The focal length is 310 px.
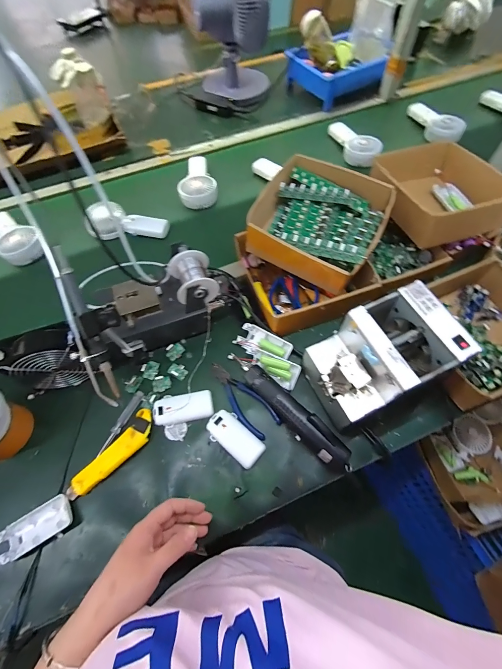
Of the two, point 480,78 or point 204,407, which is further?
point 480,78

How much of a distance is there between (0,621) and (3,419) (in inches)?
9.68

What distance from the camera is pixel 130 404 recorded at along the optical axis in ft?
1.648

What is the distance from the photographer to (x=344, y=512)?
102.6cm

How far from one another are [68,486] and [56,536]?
0.063m

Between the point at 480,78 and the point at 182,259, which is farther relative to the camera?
the point at 480,78

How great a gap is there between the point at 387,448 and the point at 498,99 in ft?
3.473

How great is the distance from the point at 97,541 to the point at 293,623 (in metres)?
0.307

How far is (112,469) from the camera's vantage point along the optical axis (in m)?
0.458

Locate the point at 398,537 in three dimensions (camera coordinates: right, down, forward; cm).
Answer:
(45.2, 61.9, 94.0)

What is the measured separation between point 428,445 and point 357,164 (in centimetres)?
71.3

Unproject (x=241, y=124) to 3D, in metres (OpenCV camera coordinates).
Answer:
(-0.028, -0.632, 0.925)

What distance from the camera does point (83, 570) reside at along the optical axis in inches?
16.34

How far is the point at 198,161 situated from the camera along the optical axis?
2.609ft

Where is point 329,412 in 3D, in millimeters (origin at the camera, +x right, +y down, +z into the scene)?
(125, 124, 491)

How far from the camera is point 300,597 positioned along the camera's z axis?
0.279 meters

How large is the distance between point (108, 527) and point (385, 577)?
0.910 m

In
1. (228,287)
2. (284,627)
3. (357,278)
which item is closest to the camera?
(284,627)

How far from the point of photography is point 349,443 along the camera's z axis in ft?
1.571

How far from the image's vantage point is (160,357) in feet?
1.807

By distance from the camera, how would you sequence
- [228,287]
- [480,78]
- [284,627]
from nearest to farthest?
[284,627]
[228,287]
[480,78]

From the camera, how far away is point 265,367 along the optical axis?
20.50 inches

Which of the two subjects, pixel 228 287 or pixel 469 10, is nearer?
pixel 228 287
